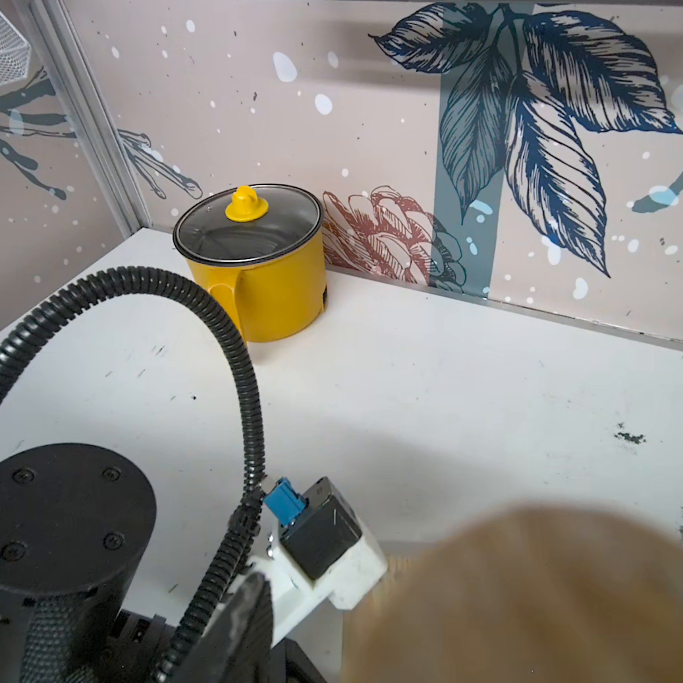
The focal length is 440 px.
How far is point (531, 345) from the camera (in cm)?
53.5
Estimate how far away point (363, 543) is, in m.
0.210
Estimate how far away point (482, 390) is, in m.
0.492
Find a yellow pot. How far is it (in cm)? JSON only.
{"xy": [250, 233], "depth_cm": 49.2}
